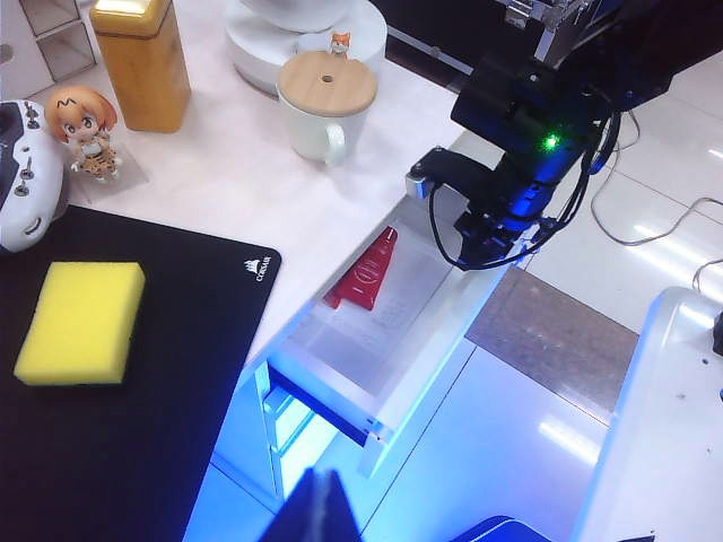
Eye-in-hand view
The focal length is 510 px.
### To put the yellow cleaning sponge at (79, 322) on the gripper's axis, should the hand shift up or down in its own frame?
down

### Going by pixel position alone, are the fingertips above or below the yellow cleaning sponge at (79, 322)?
below

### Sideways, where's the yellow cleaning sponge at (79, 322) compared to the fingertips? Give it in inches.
left: 8.6 inches

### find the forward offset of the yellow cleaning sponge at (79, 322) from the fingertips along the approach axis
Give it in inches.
roughly 10.3 inches

